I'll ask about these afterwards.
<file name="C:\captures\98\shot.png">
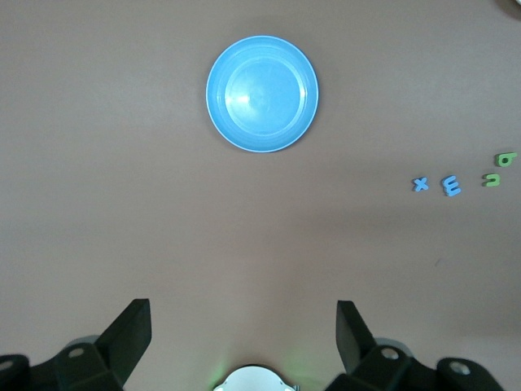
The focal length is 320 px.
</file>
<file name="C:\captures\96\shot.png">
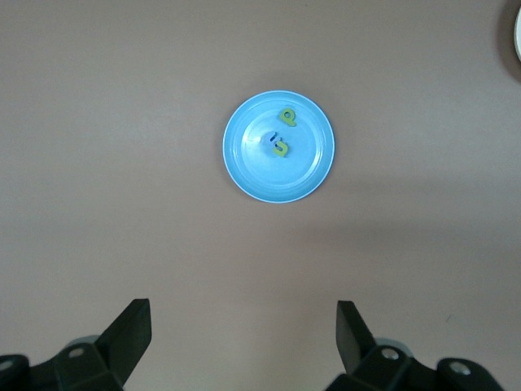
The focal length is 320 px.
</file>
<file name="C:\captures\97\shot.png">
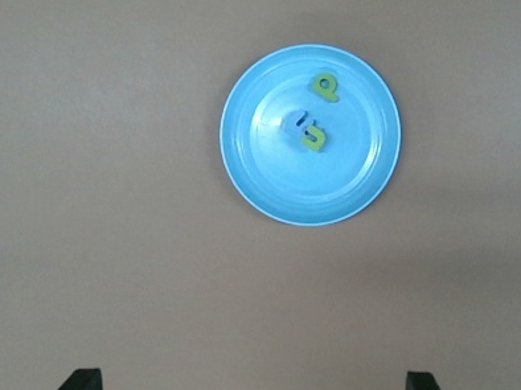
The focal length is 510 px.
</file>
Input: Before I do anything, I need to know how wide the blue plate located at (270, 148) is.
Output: About 0.201 m.
